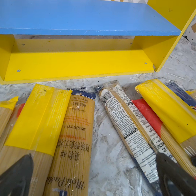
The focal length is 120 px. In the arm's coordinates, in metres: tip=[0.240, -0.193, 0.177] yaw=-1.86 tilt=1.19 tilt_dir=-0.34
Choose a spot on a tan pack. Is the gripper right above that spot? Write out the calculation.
Tan pack: pixel (74, 138)
Where the gripper would land: (81, 186)
Error right in the image ≈ -0.019 m
Error up in the image ≈ 0.074 m
Image right, in the arm's axes = (cos(yaw), sin(yaw)) = (cos(-1.86), sin(-1.86)) = (-0.285, -0.958)
Image up, in the arm's axes = (-sin(yaw), cos(yaw)) = (0.958, -0.285)
Move = error right * image right + error up * image up = -0.019 * (-0.285, -0.958) + 0.074 * (0.958, -0.285) = (0.076, -0.003) m
New position = tip + move = (0.240, -0.193) + (0.076, -0.003) = (0.316, -0.196) m
Distance to move = sqrt(0.076^2 + (-0.003)^2) = 0.076 m
Lined up (within 0.02 m)? 0.076 >= 0.02, so no
